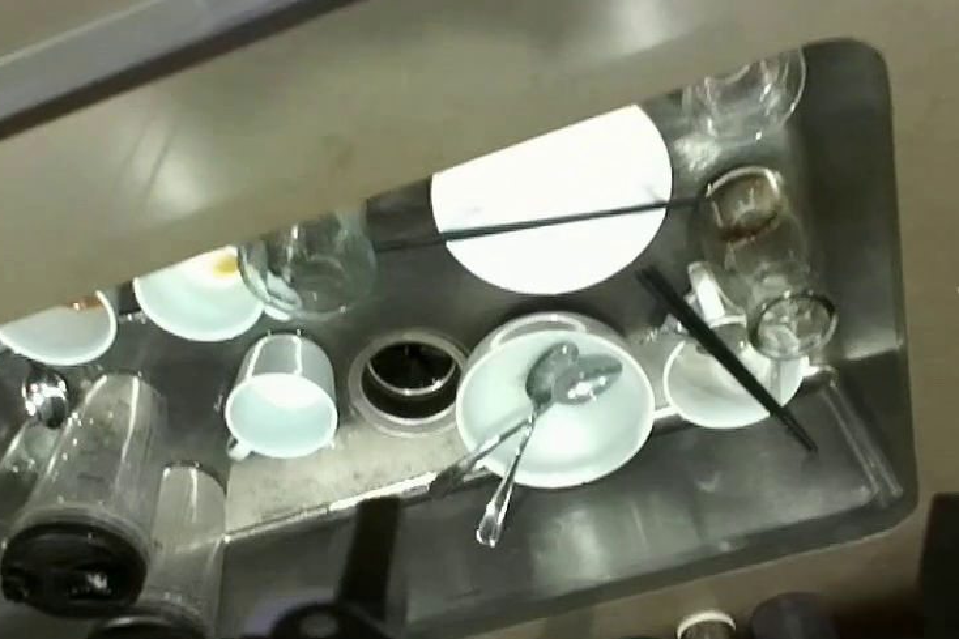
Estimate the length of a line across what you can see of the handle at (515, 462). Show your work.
Actual span: about 13.2 cm
Edges: (483, 545), (538, 408)
Span in the image = sqrt((538 - 483)^2 + (545 - 408)^2) = 148 px
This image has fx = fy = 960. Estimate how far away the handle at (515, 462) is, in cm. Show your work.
Depth = focal length * actual span / span in the image = 960 * 13.2 / 148 = 85.6 cm
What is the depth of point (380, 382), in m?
0.853
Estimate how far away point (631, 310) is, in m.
0.770
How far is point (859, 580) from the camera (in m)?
0.761
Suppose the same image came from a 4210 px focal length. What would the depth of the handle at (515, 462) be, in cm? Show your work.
Depth = focal length * actual span / span in the image = 4210 * 13.2 / 148 = 375.5 cm
